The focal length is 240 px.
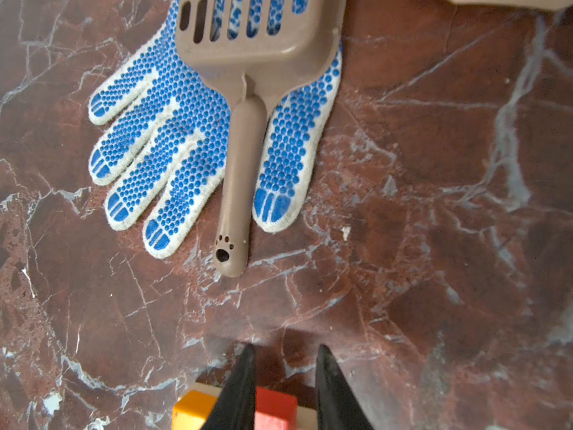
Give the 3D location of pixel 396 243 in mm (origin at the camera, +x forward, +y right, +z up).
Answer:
(116, 52, -13)

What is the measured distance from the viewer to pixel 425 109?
0.115 meters

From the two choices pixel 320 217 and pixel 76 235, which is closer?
pixel 320 217

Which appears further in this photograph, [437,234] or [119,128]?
[119,128]

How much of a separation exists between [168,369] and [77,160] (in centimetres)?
16.1

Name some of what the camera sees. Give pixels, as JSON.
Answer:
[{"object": "red block", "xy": [274, 411]}]

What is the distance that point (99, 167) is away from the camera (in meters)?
0.170

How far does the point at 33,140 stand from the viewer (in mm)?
205

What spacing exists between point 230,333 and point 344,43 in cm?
16.1

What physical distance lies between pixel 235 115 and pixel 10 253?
24.1cm

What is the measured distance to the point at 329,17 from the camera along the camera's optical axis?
0.105 m

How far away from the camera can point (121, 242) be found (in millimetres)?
169

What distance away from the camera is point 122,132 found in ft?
0.535

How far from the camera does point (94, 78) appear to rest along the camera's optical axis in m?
0.185

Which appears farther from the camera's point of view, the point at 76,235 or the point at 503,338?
the point at 76,235

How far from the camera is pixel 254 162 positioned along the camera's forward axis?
0.428 ft

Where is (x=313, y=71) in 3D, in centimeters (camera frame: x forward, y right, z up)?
(11.6, 1.3, 6.4)

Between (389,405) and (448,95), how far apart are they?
137 millimetres
